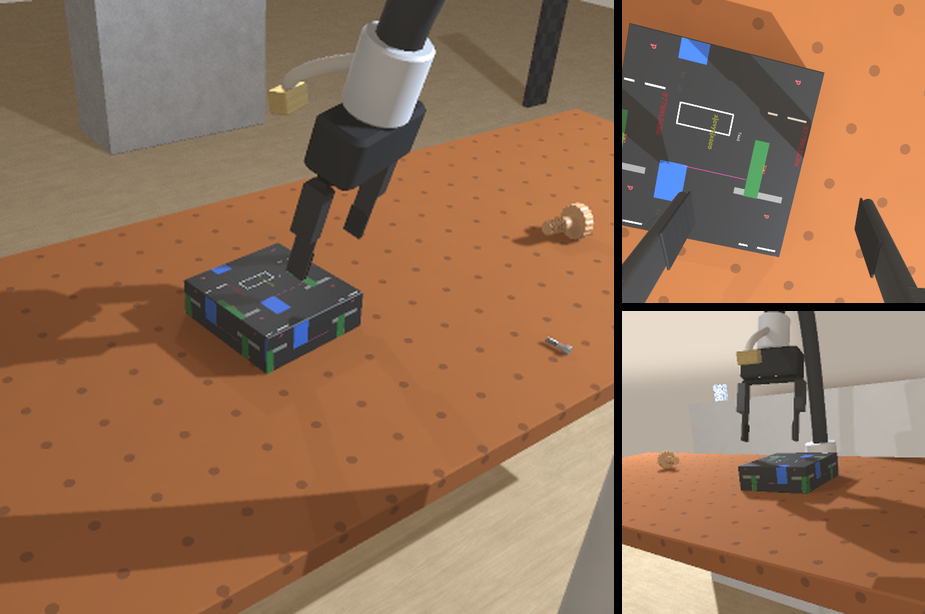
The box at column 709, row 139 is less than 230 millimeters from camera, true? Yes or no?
yes

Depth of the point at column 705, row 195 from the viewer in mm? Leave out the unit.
180

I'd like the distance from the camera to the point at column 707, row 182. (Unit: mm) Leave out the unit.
179

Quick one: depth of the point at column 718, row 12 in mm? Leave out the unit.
207

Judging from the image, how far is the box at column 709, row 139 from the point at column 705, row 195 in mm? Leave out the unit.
41

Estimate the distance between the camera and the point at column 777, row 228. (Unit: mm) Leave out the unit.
182

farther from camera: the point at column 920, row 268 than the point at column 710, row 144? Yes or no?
yes

